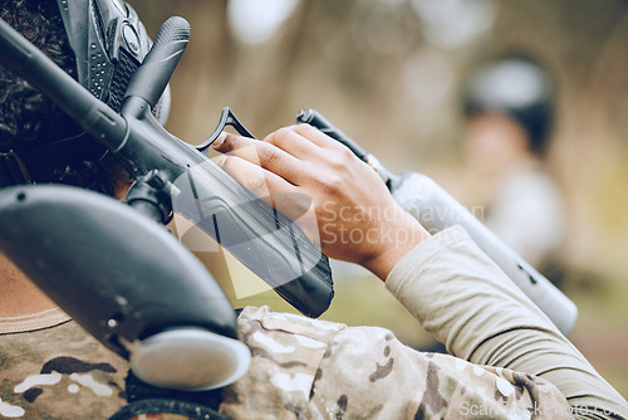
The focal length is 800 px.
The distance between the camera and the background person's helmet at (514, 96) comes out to 2.19 meters.
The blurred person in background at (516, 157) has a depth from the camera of 2.10 meters.
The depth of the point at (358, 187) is 1.17 meters.
